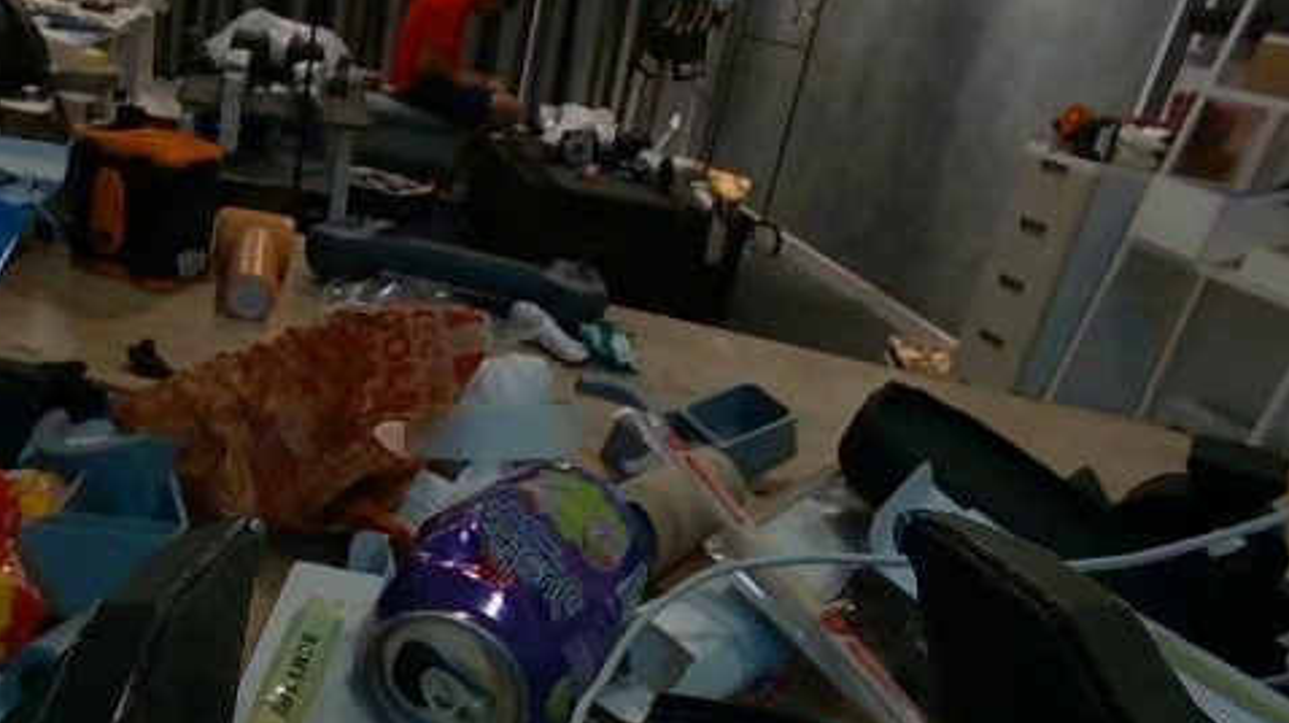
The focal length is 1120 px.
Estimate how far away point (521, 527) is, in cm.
34.7
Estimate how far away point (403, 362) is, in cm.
44.0
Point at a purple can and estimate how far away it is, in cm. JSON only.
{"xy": [511, 600], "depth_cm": 32.2}
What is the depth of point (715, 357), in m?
0.763
